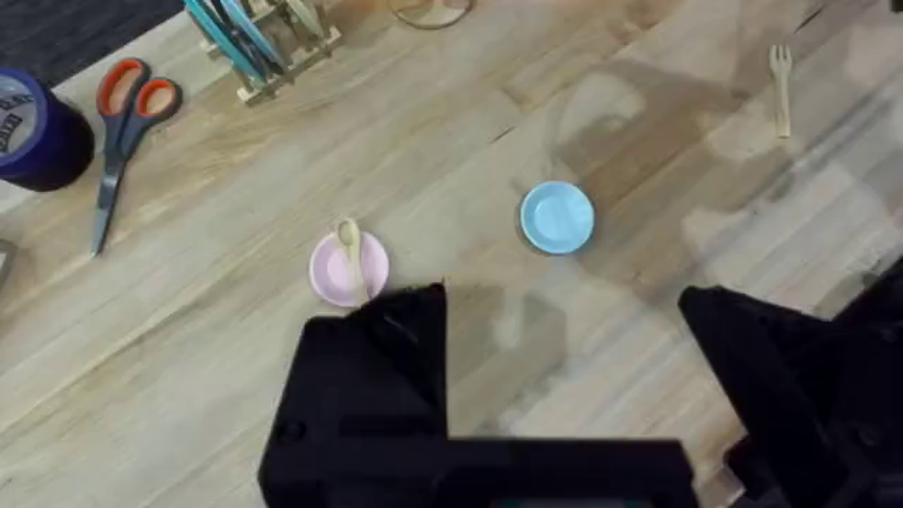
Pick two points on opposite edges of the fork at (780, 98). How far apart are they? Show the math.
Real span ~ 11.3 cm
Edge pixels: (780, 45), (780, 137)
Span in the image = 137 - 45 = 92 px
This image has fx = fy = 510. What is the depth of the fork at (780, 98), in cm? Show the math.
Distance from the camera = focal length * real span / span in the image = 510 * 11.3 / 92 = 62.6 cm
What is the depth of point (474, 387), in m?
0.52
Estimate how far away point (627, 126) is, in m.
0.58
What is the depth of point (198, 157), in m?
0.54
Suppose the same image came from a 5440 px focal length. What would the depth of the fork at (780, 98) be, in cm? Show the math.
Distance from the camera = focal length * real span / span in the image = 5440 * 11.3 / 92 = 668.2 cm
